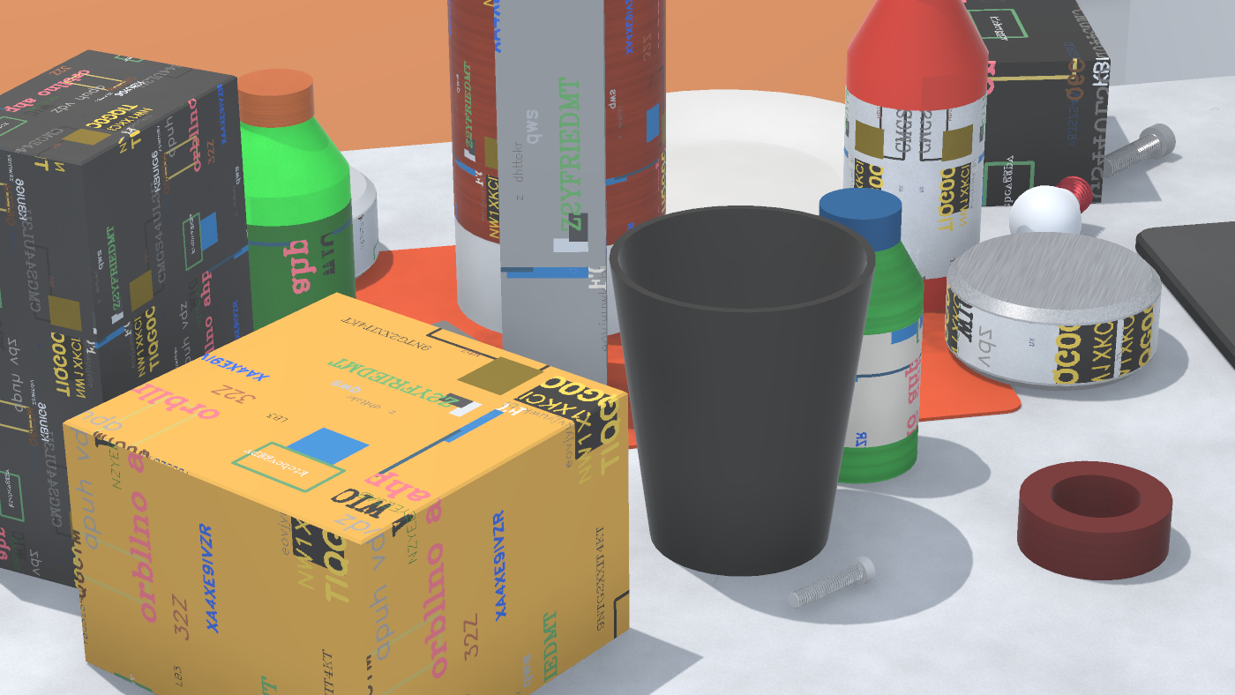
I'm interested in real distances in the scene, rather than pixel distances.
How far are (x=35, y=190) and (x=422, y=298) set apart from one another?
302 mm

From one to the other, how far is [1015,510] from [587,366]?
6.99 inches

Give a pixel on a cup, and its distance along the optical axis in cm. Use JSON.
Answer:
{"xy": [741, 377], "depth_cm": 100.5}

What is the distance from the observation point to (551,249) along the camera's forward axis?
1.137 metres

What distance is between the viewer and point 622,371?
3.924ft

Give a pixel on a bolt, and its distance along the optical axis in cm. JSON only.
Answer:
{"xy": [1141, 149], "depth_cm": 138.4}

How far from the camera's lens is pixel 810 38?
1.806 metres

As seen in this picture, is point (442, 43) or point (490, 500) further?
point (442, 43)

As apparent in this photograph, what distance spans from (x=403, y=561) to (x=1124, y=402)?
375mm

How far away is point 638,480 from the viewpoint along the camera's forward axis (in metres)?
1.116

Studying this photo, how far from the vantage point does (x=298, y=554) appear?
0.909 metres

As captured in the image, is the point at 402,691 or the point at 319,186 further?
the point at 319,186

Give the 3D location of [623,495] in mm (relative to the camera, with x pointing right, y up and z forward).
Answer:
(2, -49, 992)

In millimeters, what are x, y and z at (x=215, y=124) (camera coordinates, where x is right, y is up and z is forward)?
(-139, 77, 1034)

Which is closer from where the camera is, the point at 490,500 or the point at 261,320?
the point at 490,500

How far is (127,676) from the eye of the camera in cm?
98.8

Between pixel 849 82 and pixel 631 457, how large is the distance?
19.8 cm

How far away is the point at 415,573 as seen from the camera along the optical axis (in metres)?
0.914

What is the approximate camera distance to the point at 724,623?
1.021 m
